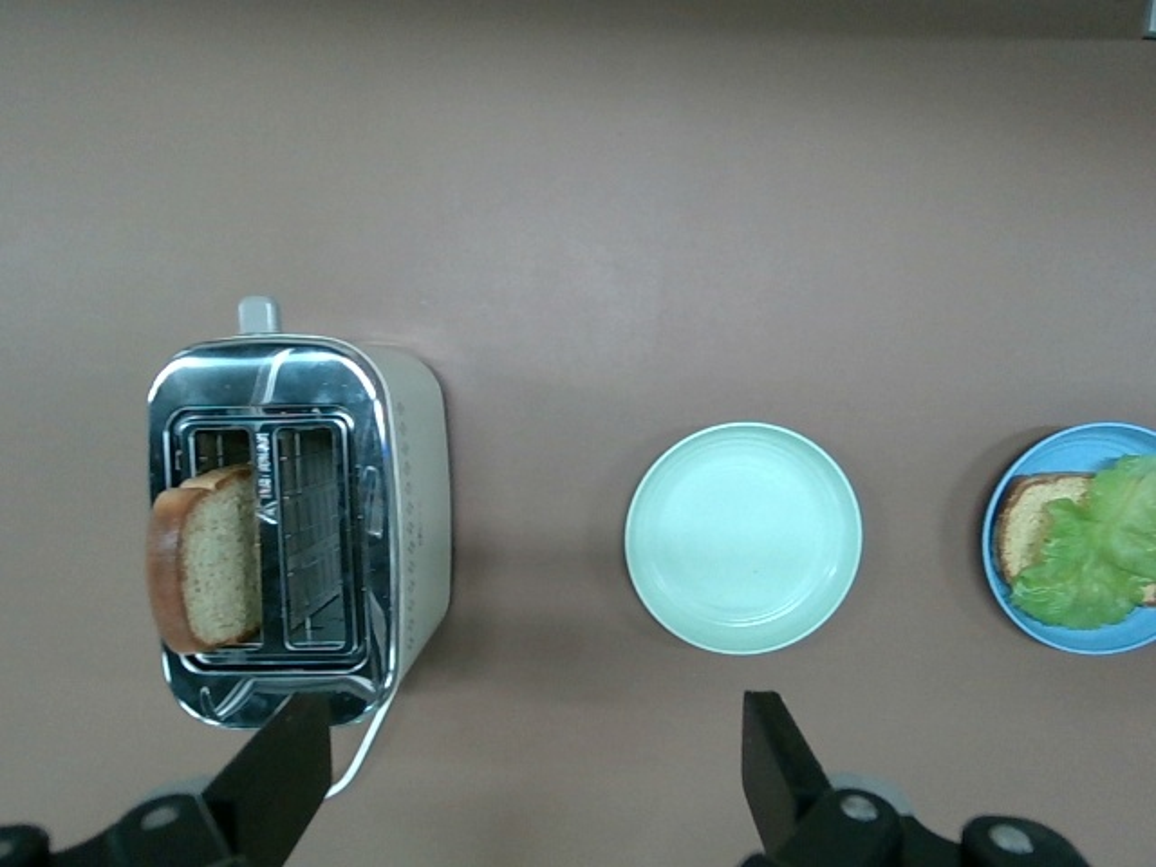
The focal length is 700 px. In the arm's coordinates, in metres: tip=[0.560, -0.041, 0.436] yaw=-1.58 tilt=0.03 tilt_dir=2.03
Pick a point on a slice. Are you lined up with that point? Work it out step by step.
Slice: at (203, 528)
Going straight down, the gripper lands at: (585, 462)
Error right in the picture ≈ -0.215 m
Error up in the picture ≈ -0.008 m
Picture right, in the arm's axes = (cos(yaw), sin(yaw)) = (cos(-1.58), sin(-1.58)) = (-0.009, -1.000)
Picture up, in the arm's axes = (-sin(yaw), cos(yaw)) = (1.000, -0.009)
Move = error right × picture right + error up × picture up = -0.215 × (-0.009, -1.000) + (-0.008) × (1.000, -0.009) = (-0.006, 0.215) m
New position = tip + move = (0.560, -0.041) + (-0.006, 0.215) = (0.554, 0.174) m
Distance to move = √((-0.006)² + 0.215²) = 0.215 m
Lined up (within 0.02 m)? 0.215 ≥ 0.02, so no
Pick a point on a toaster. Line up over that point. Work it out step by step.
Toaster: at (335, 423)
Going straight down, the gripper lands at: (585, 462)
Error right in the picture ≈ -0.145 m
Error up in the picture ≈ 0.049 m
Picture right, in the arm's axes = (cos(yaw), sin(yaw)) = (cos(-1.58), sin(-1.58)) = (-0.009, -1.000)
Picture up, in the arm's axes = (-sin(yaw), cos(yaw)) = (1.000, -0.009)
Move = error right × picture right + error up × picture up = -0.145 × (-0.009, -1.000) + 0.049 × (1.000, -0.009) = (0.050, 0.145) m
New position = tip + move = (0.560, -0.041) + (0.050, 0.145) = (0.610, 0.104) m
Distance to move = √(0.050² + 0.145²) = 0.153 m
Lined up before moving (within 0.02 m)? 0.153 ≥ 0.02, so no
